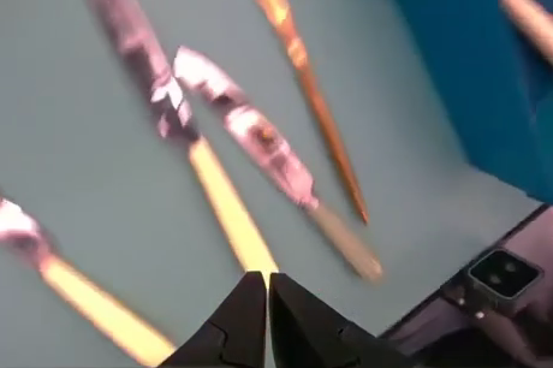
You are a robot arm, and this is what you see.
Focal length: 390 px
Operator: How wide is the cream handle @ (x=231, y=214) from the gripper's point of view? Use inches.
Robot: 0.8
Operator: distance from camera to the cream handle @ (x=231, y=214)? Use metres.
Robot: 0.239
